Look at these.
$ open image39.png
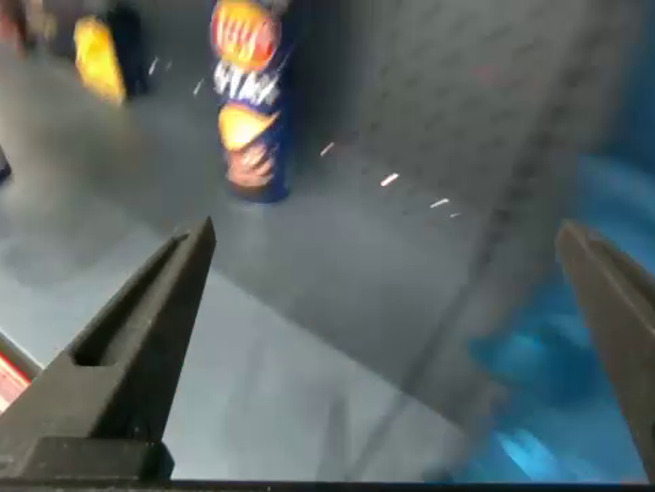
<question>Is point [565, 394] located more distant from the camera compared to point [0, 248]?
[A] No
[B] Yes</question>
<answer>[A] No</answer>
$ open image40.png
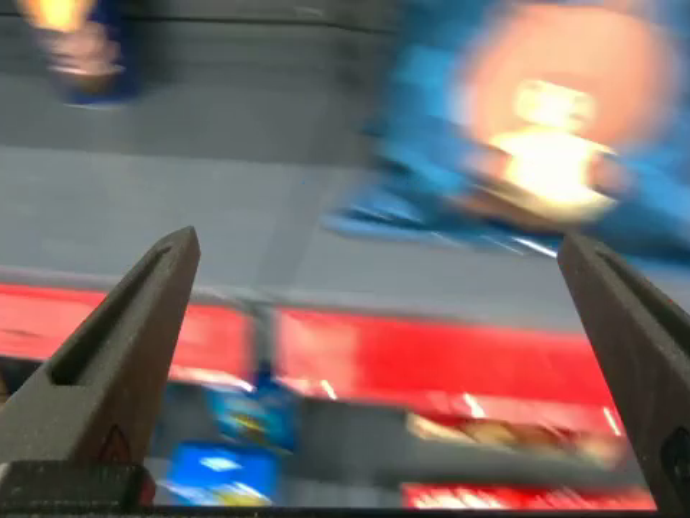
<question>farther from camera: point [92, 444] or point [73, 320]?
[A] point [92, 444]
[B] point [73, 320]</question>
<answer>[B] point [73, 320]</answer>
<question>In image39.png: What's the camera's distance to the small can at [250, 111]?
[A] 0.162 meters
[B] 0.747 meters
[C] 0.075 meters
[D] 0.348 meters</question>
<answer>[D] 0.348 meters</answer>
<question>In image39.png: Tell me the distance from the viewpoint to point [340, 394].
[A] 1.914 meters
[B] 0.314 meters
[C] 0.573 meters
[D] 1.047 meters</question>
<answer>[B] 0.314 meters</answer>
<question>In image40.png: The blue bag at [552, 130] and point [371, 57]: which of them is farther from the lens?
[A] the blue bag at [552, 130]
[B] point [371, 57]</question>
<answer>[B] point [371, 57]</answer>
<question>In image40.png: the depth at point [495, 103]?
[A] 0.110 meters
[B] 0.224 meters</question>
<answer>[B] 0.224 meters</answer>
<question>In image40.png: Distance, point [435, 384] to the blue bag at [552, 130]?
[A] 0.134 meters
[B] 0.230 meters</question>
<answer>[A] 0.134 meters</answer>
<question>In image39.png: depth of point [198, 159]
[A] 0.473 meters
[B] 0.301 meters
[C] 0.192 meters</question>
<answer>[A] 0.473 meters</answer>
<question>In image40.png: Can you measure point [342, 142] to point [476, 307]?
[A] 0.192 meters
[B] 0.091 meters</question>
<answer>[A] 0.192 meters</answer>
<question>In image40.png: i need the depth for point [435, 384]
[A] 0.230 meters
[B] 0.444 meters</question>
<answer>[A] 0.230 meters</answer>
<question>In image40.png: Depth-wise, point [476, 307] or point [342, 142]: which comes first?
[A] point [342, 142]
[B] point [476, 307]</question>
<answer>[B] point [476, 307]</answer>
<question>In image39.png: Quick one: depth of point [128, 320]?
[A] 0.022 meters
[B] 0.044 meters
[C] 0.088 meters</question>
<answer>[C] 0.088 meters</answer>
